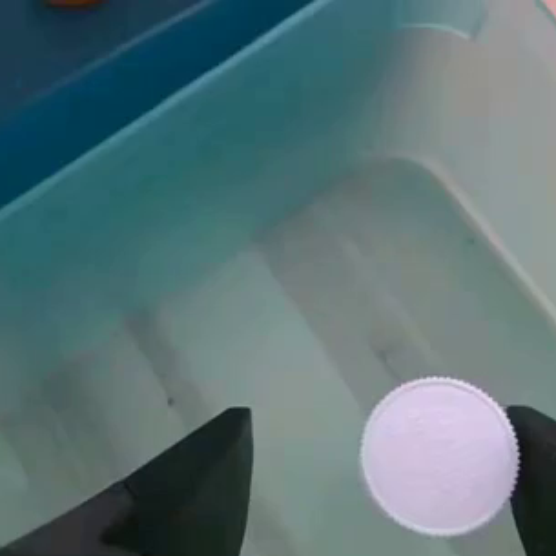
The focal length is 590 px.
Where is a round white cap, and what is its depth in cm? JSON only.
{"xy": [442, 453], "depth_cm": 9.4}
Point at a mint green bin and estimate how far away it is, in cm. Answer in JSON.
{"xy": [396, 208], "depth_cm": 17.2}
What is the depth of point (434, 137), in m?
0.175
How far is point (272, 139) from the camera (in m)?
0.158
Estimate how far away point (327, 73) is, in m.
0.140
